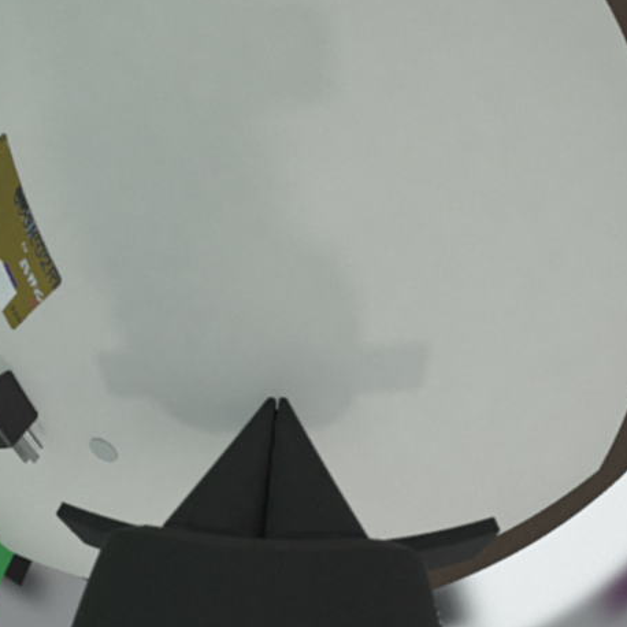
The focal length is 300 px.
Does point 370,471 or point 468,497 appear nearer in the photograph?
point 370,471

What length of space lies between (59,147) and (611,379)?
1.193 feet

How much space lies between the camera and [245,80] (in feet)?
0.249

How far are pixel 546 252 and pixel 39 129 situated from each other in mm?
228

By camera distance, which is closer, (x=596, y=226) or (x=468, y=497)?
(x=596, y=226)

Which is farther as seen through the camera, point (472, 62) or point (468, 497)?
point (468, 497)

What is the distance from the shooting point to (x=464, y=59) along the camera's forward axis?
0.247 ft

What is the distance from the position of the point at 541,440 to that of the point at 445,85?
0.221 m

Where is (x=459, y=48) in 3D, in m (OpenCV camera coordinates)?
(0.058, -0.105, 0.073)

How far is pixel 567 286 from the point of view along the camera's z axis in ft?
0.371

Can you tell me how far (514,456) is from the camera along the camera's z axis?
0.156 metres

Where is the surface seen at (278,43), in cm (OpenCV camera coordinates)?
(-1.0, -9.3, 7.1)

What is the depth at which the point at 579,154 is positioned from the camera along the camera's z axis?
8.9 centimetres

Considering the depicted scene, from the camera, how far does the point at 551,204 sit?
98 mm

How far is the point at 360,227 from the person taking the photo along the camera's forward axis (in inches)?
3.85

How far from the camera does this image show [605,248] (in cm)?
10.7

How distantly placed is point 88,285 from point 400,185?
0.408 feet
